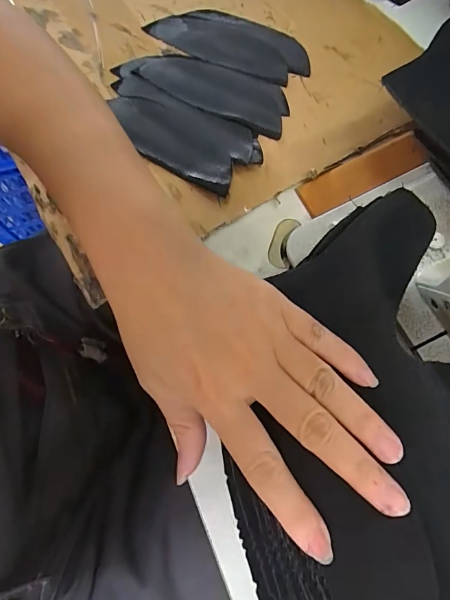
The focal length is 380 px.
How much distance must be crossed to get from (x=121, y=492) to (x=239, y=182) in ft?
0.99

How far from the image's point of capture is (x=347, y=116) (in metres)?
0.30

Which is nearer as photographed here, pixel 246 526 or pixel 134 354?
pixel 134 354

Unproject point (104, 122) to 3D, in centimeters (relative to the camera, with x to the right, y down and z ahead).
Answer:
(-6.4, -9.6, 20.2)

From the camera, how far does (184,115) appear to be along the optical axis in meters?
0.31

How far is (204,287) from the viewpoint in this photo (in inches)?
7.00

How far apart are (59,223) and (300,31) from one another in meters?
0.27

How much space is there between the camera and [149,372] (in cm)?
18.6

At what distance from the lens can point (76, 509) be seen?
1.195ft

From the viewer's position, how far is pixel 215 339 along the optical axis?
0.565ft

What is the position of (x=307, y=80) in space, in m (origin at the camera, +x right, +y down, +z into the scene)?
(0.071, -0.187, 0.310)

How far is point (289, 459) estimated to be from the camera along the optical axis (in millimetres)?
175

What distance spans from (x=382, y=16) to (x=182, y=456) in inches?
16.63

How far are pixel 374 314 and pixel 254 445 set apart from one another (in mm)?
86

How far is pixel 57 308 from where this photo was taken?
0.44 meters

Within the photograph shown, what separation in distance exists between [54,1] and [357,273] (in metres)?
0.38

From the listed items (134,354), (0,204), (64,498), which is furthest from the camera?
(0,204)

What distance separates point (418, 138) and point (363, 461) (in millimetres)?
215

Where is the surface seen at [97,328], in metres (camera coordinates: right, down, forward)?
(-0.146, 0.031, 0.451)

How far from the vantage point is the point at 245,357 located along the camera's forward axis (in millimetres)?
171

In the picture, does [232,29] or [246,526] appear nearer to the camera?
[246,526]

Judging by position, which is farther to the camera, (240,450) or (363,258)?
(363,258)

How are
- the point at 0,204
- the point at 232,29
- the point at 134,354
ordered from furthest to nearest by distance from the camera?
the point at 0,204
the point at 232,29
the point at 134,354
